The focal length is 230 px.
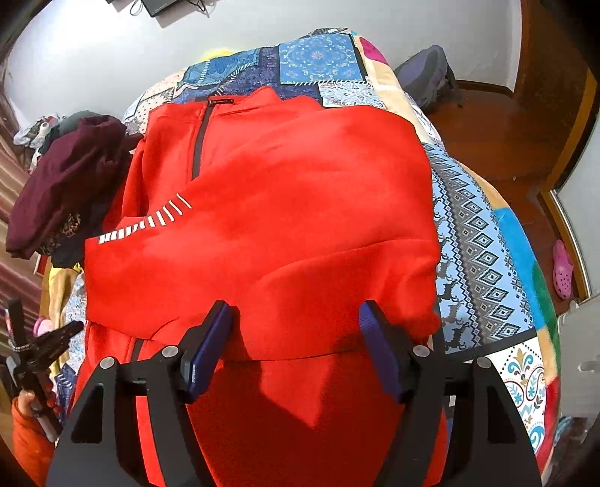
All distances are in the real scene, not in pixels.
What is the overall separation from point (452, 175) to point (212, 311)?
0.210 m

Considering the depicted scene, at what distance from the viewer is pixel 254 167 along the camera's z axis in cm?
15.8

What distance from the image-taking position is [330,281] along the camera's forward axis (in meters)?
0.109

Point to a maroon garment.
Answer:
(71,176)

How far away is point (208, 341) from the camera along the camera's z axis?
8.1cm

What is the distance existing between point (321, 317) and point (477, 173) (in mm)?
1067

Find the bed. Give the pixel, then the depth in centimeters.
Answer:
(483, 254), 12.4 centimeters

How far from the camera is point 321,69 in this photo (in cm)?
41.4

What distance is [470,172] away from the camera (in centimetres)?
17.5

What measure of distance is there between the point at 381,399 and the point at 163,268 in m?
0.155

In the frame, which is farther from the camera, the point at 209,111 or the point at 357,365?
the point at 209,111

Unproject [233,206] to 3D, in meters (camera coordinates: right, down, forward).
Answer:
(-0.041, -0.028, 0.155)

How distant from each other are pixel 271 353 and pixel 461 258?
13.5cm

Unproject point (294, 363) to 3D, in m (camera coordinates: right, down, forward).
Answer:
(0.001, 0.056, 0.103)

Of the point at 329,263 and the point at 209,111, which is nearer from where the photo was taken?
the point at 329,263

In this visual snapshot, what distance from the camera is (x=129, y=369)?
0.199 feet

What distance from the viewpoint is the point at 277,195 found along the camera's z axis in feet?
0.474

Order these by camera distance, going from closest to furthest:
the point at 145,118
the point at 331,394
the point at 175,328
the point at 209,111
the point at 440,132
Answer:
1. the point at 331,394
2. the point at 175,328
3. the point at 209,111
4. the point at 145,118
5. the point at 440,132

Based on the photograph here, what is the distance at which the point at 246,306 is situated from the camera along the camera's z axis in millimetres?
114
